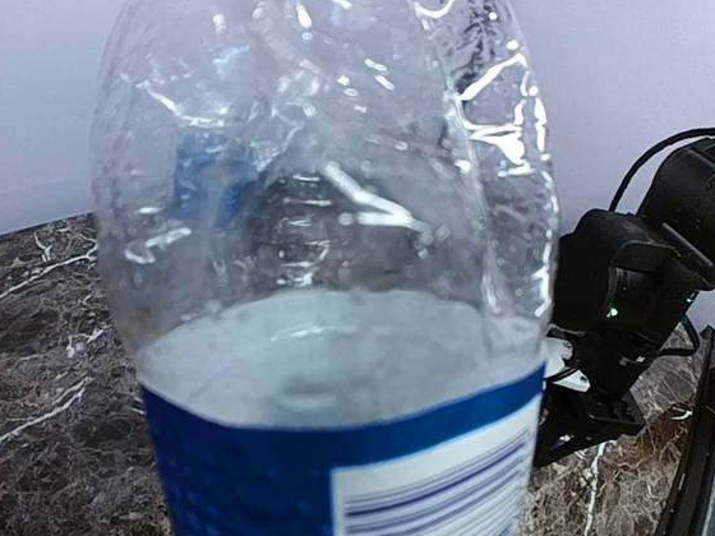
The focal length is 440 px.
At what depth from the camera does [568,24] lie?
0.74 meters

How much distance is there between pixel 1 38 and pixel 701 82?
1063 mm

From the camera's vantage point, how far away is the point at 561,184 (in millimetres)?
856

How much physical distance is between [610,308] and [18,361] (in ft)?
1.46

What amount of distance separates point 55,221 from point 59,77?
18.4 centimetres

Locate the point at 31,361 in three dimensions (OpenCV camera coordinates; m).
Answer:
(-0.282, 0.080, 0.300)

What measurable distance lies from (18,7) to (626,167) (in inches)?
39.51

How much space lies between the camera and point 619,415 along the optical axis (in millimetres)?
272

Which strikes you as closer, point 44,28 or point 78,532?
point 78,532

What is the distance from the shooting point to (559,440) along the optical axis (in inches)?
12.49

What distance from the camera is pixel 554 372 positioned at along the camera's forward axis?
11.70 inches

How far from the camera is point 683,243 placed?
217 millimetres

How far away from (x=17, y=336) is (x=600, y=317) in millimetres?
460

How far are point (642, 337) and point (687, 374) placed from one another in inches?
16.32

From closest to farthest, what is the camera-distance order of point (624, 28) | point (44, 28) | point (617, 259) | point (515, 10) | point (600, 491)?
point (617, 259) → point (600, 491) → point (44, 28) → point (624, 28) → point (515, 10)

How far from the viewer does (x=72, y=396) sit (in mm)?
289

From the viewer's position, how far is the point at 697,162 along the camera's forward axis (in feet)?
0.72

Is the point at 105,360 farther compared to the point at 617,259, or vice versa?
the point at 105,360

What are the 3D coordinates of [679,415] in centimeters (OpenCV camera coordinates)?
(41.8, 18.5, 43.7)

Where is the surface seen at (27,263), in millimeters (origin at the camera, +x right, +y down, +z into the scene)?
(-369, -8, 394)

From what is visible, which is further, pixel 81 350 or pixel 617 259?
pixel 81 350

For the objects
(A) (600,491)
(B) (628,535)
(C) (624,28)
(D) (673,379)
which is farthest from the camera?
(C) (624,28)

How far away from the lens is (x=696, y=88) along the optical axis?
596 millimetres
